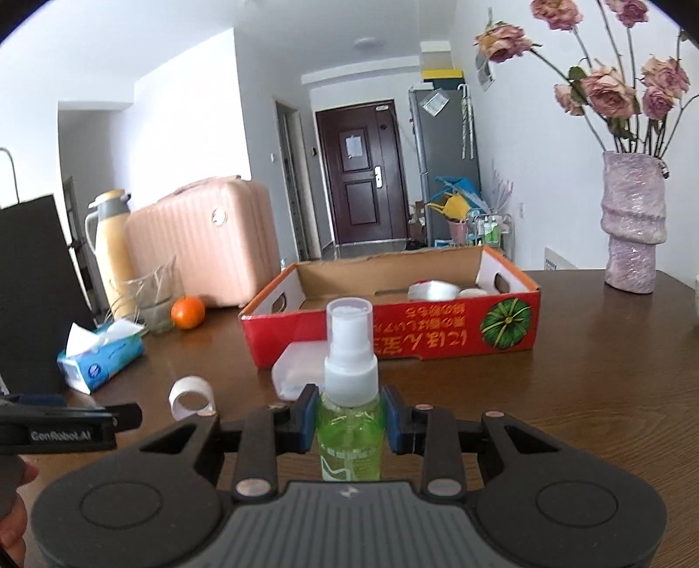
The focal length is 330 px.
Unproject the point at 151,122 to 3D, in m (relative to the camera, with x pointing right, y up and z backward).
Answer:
(-2.030, 1.973, -2.414)

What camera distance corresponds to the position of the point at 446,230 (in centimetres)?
279.6

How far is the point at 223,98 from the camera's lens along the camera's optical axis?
2257 millimetres

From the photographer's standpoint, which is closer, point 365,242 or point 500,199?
point 500,199

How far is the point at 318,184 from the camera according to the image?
13.911 ft

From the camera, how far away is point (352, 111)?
3998mm

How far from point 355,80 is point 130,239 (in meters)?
4.558

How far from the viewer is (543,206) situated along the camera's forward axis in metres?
1.283

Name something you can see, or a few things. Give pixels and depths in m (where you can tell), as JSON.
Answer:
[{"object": "green spray bottle", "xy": [349, 419], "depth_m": 0.117}, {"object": "clear plastic box", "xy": [292, 371]}]

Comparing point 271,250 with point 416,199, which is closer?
point 271,250

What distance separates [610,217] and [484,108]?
7.060 ft

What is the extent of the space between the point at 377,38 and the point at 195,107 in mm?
2125

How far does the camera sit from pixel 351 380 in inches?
4.49

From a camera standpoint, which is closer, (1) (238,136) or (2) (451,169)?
(1) (238,136)

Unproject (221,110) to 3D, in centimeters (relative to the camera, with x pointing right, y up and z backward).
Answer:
(-114.5, 182.1, -230.8)

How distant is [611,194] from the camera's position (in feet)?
1.256

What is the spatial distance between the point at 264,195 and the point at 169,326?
1.012 ft

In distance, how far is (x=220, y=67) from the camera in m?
2.126
